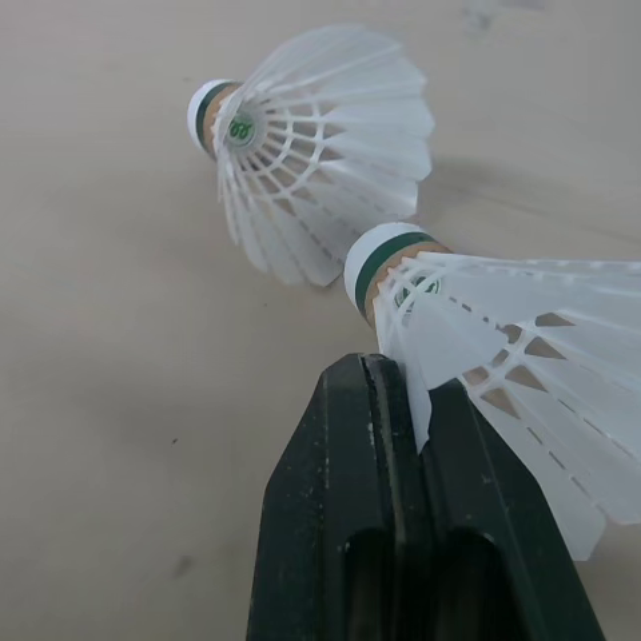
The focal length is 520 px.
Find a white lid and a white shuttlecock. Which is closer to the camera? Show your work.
White lid: pixel (385, 233), depth ≈ 12.5 cm
White shuttlecock: pixel (314, 140), depth ≈ 15.1 cm
Depths: 12.5 < 15.1
Closer to the camera: white lid
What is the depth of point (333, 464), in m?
0.062
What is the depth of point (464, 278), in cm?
10.4
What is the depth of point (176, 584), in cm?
8.6
